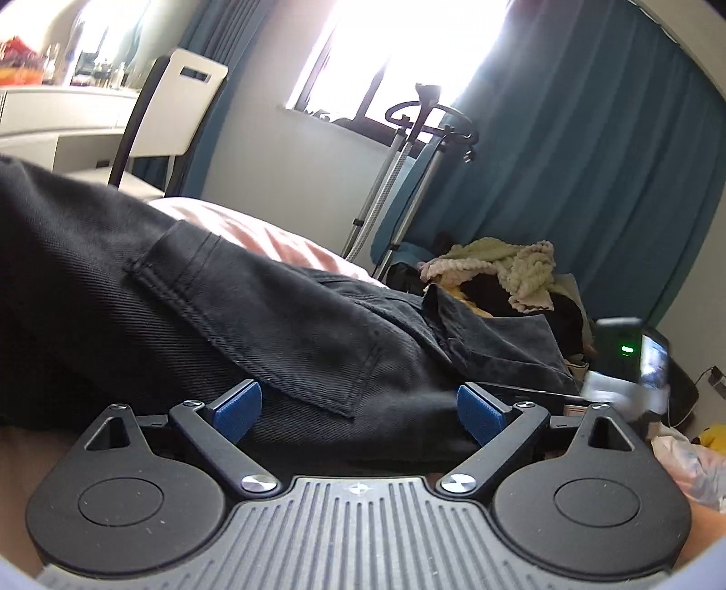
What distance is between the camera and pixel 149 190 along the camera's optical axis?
1.013m

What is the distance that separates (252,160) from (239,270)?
1550mm

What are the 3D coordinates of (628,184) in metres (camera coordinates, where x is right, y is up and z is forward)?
(1.335, 0.586, 1.179)

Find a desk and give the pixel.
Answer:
(55, 123)

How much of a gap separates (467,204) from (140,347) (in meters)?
1.485

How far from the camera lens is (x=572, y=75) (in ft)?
3.413

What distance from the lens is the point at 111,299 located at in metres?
0.115

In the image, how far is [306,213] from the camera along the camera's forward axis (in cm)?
154.7

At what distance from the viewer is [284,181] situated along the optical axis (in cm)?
152.1

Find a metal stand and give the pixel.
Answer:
(421, 190)

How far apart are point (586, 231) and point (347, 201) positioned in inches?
45.49

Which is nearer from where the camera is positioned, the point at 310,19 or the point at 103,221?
the point at 103,221

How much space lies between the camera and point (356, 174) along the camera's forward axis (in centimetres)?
145.9

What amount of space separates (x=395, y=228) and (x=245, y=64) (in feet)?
3.754

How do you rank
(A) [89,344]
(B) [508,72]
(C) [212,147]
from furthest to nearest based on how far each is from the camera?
(C) [212,147], (B) [508,72], (A) [89,344]

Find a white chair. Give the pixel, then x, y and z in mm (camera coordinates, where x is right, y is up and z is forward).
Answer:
[177,109], at (-529, 584, 794)

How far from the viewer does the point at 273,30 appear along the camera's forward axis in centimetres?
123.1

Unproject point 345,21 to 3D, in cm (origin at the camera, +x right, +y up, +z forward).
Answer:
(-4.5, 141.5, 125.7)

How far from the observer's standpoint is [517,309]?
1.122m
